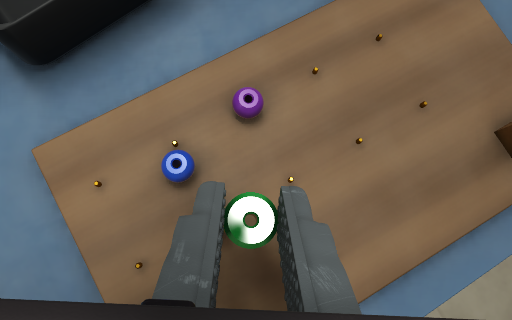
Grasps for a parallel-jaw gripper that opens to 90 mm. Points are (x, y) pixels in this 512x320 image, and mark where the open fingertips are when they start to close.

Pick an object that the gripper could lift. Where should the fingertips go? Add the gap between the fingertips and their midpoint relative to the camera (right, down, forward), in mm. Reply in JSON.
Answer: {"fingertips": [[151, 189], [208, 149]], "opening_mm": 42, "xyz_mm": [-46, 6, 236]}

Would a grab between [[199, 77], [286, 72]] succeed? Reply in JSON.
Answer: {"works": false, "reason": "misses"}

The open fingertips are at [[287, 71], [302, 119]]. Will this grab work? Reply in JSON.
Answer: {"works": false, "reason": "misses"}

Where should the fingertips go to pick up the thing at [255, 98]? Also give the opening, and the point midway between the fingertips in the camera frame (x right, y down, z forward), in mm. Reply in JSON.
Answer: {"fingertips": [[215, 102], [279, 111]], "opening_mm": 41, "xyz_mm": [-5, -34, 246]}

